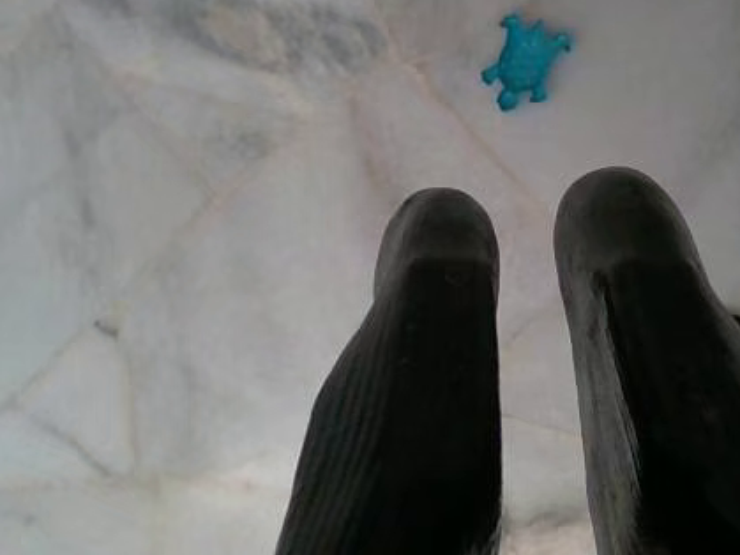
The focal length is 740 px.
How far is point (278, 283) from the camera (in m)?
0.78
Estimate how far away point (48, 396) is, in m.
0.83
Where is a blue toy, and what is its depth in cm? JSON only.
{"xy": [527, 59], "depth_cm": 71.8}
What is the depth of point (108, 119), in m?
0.83
